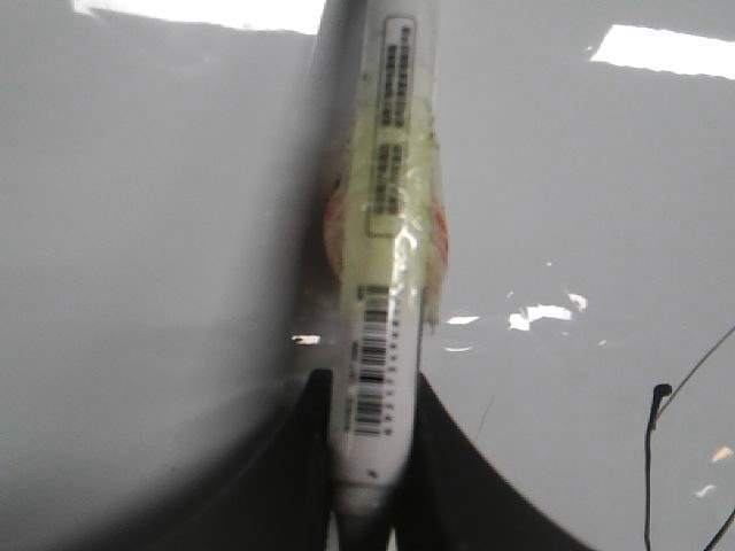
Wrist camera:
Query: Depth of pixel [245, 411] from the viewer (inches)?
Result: 4in
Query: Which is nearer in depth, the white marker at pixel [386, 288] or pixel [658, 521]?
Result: the white marker at pixel [386, 288]
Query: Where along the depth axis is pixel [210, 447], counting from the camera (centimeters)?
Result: 11cm
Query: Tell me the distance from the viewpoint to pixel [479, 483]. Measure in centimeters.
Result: 8cm
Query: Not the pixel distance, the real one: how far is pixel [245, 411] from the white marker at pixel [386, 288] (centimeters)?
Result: 4cm
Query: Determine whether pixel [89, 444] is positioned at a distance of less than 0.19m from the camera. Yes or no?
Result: yes
